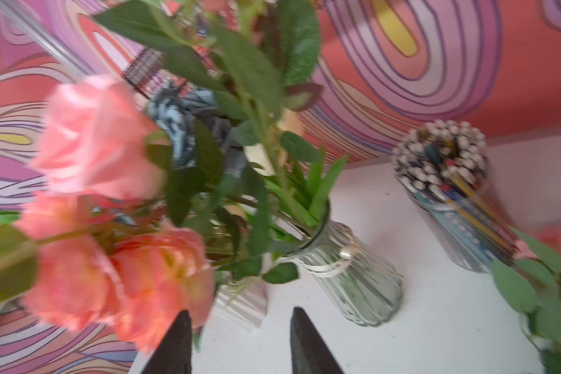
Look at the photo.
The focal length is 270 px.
1. Are the gripper fingertips closer than 0.2 m to the beaded vase near column 359, row 278?
no
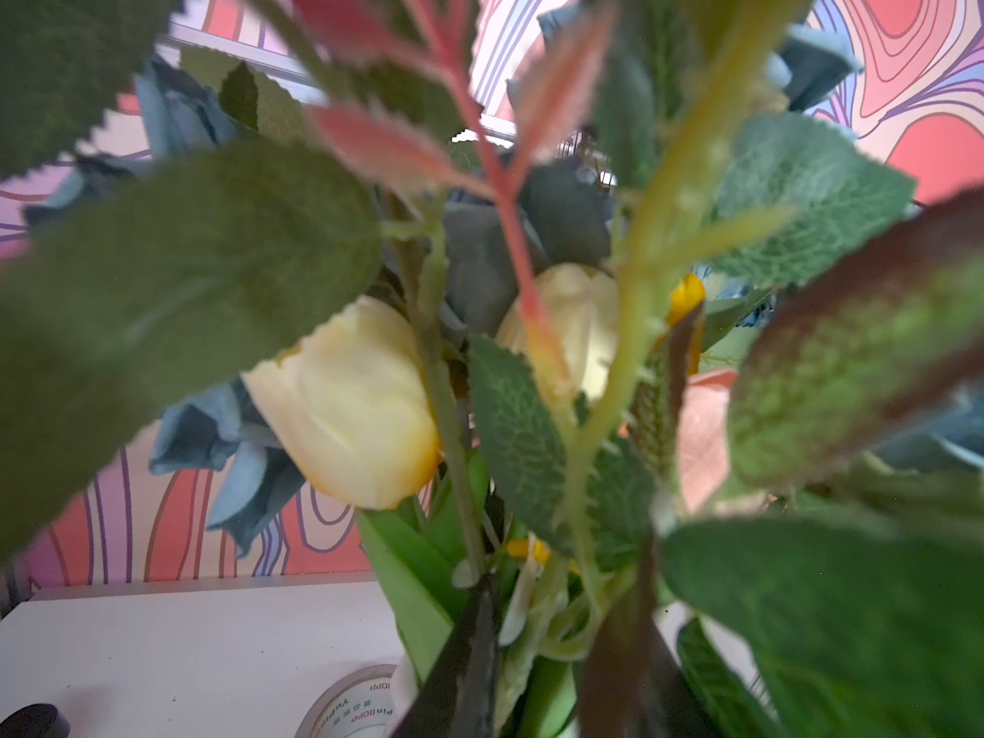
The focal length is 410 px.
2. Are the gripper fingertips closer than 0.6 m to the tape roll near column 353, row 702?
yes
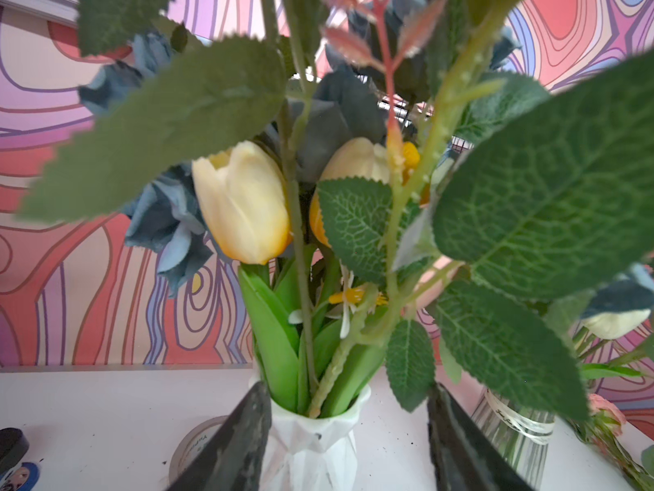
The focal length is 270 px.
3. Are the gripper fingertips closer than 0.03 m to the white vase near column 317, row 447?
no
